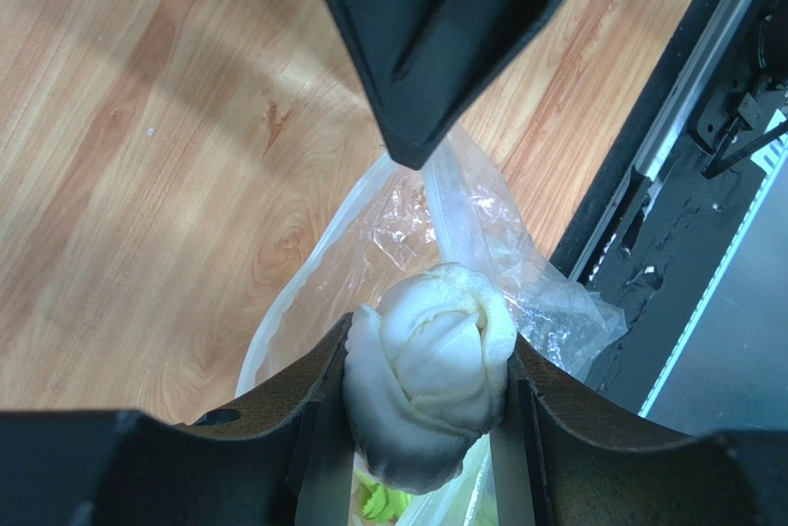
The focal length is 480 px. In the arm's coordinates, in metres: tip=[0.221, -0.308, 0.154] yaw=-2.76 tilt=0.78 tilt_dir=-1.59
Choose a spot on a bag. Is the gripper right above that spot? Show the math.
Bag: at (389, 226)
Where the gripper would land: (340, 260)
Gap right in the image ~ 0.030 m
Gap up in the image ~ 0.020 m
Image right, in the arm's axes = (cos(yaw), sin(yaw)) = (cos(-2.76), sin(-2.76)) = (-0.928, -0.372)
Image up, in the arm's axes = (-sin(yaw), cos(yaw)) = (0.372, -0.928)
Move = gap right * image right + gap up * image up = 0.030 * (-0.928, -0.372) + 0.020 * (0.372, -0.928) = (-0.020, -0.030) m
Goal = tip + move = (0.221, -0.308) + (-0.020, -0.030) = (0.201, -0.338) m
Length of the move = sqrt((-0.020)**2 + (-0.030)**2) = 0.036 m
Lined up (within 0.02 m)? 0.036 >= 0.02, so no
